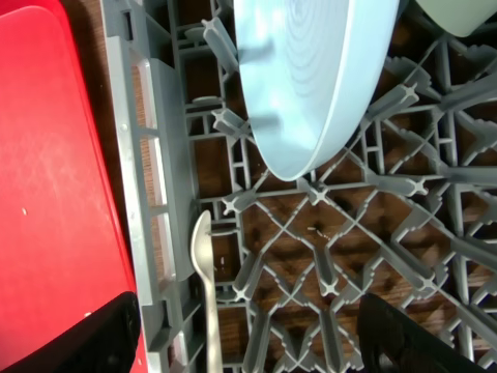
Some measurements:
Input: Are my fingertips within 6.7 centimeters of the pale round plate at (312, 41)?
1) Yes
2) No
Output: 2) No
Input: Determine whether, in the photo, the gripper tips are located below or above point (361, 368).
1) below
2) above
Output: 2) above
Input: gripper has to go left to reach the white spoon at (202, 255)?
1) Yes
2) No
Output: 1) Yes
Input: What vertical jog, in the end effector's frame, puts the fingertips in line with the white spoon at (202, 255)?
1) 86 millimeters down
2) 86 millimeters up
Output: 1) 86 millimeters down
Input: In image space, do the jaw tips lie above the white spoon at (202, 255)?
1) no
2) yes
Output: 1) no
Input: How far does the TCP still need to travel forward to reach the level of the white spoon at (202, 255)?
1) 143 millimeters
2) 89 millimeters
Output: 1) 143 millimeters
